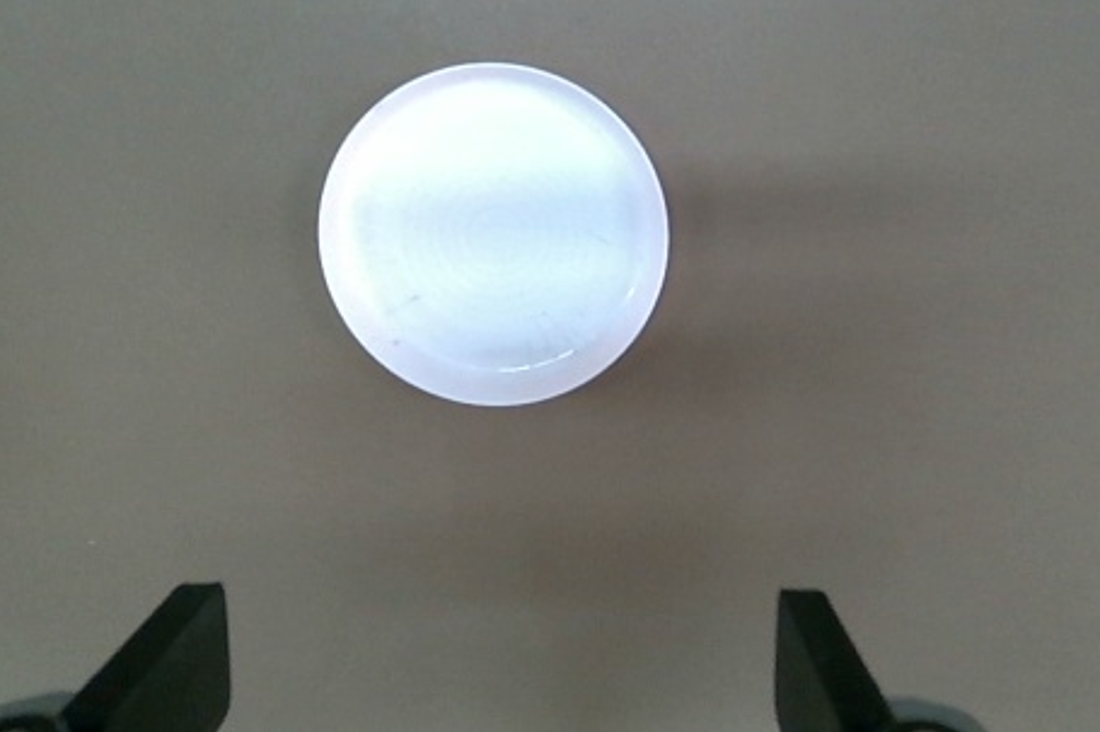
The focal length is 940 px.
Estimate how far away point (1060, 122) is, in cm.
49.1
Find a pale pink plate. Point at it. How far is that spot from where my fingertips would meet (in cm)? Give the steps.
Where the fingertips would meet: at (512, 612), depth ≈ 16.4 cm
Pale pink plate: at (491, 230), depth ≈ 51.0 cm
Forward = object depth − fingertip depth = 51.0 − 16.4 = 34.6 cm
Right of the fingertips ≈ -3.4 cm
Down from the fingertips ≈ -8.2 cm
Total distance = √(forward² + right² + down²) = √(34.6² + (-3.4)² + (-8.2)²) = 35.7 cm
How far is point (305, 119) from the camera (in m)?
0.500
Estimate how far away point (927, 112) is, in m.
0.491
